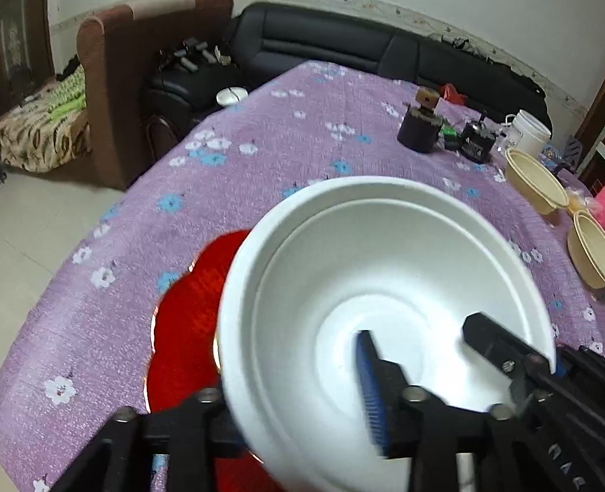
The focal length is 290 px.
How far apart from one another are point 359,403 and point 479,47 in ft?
6.129

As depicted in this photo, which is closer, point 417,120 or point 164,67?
point 417,120

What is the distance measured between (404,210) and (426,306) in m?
0.057

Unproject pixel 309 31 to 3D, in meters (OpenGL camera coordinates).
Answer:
(0.026, 1.101, -1.196)

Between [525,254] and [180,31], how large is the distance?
62.10 inches

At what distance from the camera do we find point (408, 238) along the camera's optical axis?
0.152 metres

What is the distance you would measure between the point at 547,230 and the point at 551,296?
0.116 metres

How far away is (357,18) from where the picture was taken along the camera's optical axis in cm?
118.4

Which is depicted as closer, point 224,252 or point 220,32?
point 224,252

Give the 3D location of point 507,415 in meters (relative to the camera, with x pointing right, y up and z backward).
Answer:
(0.061, -0.049, -0.060)

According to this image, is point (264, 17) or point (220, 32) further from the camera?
point (220, 32)

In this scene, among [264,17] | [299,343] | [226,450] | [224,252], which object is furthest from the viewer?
[264,17]

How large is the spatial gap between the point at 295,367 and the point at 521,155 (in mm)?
550

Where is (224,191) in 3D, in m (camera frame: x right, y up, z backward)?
(-0.074, 0.052, -0.267)

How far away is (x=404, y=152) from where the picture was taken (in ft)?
1.266

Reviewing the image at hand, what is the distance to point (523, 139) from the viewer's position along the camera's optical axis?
41.7 cm

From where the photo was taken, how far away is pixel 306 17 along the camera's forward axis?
1.174 m

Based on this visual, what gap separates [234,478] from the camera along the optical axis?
10.4cm

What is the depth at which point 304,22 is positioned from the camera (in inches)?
46.39

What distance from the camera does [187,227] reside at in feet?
0.766

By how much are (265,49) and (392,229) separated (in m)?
1.545

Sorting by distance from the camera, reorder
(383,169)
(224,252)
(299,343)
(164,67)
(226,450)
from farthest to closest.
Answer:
(164,67)
(383,169)
(224,252)
(299,343)
(226,450)

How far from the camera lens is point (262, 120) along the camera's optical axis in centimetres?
36.6
